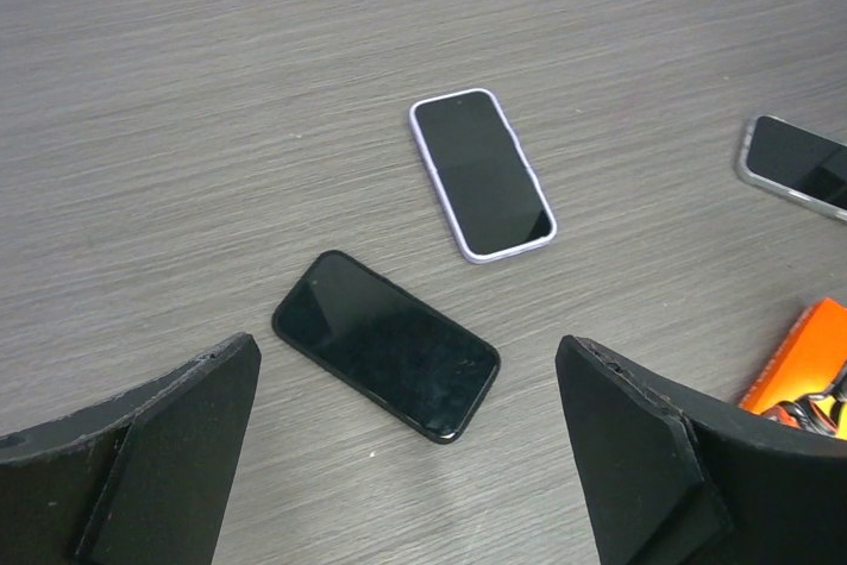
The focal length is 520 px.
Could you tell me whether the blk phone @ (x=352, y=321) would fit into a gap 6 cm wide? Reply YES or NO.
NO
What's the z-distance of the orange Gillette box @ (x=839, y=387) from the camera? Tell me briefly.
I'd say 35 cm.
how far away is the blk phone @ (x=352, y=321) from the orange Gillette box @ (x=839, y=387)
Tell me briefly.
That's roughly 34 cm.
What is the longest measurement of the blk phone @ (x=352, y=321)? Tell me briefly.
About 15 cm.
